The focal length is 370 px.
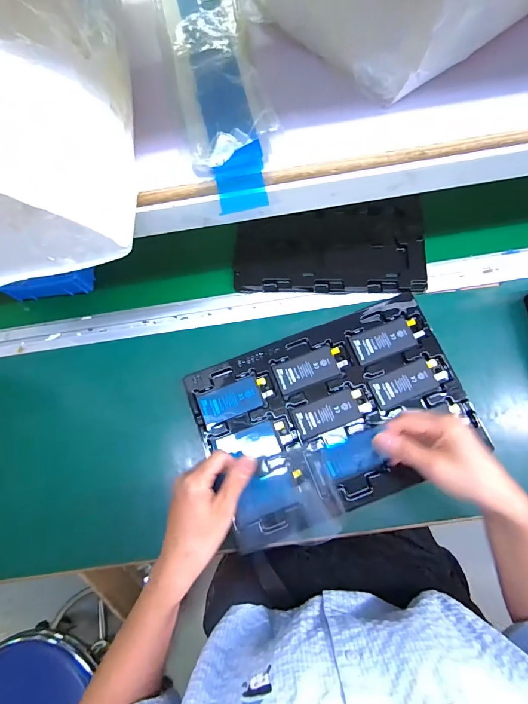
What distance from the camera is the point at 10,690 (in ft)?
2.389

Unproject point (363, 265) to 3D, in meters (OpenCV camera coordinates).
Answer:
(0.146, -0.127, 0.543)

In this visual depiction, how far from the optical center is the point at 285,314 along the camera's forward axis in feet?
1.769

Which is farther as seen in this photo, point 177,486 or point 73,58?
point 177,486

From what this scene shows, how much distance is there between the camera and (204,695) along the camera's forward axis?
30.2 cm

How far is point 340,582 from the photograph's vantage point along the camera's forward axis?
0.492 meters

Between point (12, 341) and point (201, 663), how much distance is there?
0.486 m

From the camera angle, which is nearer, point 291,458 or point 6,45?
point 6,45

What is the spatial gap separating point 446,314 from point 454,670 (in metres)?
0.409

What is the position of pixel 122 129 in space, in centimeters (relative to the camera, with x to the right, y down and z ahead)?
(-10.9, -17.2, 28.5)

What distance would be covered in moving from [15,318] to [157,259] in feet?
0.774

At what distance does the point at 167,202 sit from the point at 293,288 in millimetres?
246

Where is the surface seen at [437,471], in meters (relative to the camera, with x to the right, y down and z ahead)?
(0.160, 0.111, 0.341)

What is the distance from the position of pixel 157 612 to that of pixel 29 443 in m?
0.446

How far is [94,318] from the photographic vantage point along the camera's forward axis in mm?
557

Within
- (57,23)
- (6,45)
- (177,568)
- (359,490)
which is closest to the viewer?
(6,45)

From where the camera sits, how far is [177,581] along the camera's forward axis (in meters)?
0.336

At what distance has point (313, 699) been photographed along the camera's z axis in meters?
0.256

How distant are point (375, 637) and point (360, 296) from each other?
15.36 inches

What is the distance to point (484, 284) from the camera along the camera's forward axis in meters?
0.537

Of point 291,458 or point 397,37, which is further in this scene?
point 291,458

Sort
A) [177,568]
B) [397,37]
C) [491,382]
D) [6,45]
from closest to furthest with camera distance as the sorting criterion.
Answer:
[6,45], [397,37], [177,568], [491,382]

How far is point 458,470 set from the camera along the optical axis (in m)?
0.333
